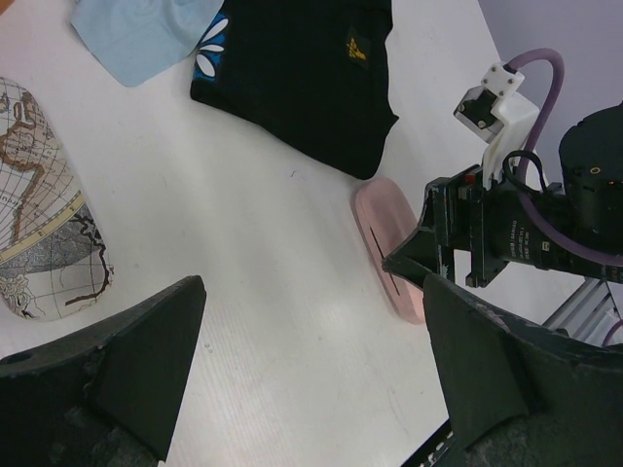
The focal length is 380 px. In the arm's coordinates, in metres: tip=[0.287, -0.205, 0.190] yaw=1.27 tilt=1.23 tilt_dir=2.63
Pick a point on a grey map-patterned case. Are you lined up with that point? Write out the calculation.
Grey map-patterned case: pixel (39, 215)
Spot straight below the gripper: (194, 314)
Gap right in the picture ≈ -0.106 m
Gap up in the picture ≈ 0.050 m
Picture right, in the arm's axes = (cos(yaw), sin(yaw)) = (cos(1.27), sin(1.27)) = (0.296, 0.955)
Picture up, in the arm's axes = (-sin(yaw), cos(yaw)) = (-0.955, 0.296)
Move = gap right * picture right + gap up * picture up = -0.106 * (0.296, 0.955) + 0.050 * (-0.955, 0.296) = (-0.079, -0.086) m
Goal = tip + move = (0.287, -0.205) + (-0.079, -0.086) = (0.208, -0.291) m
Distance to move = sqrt((-0.079)^2 + (-0.086)^2) = 0.117 m
Lined up (within 0.02 m)? 0.117 >= 0.02, so no
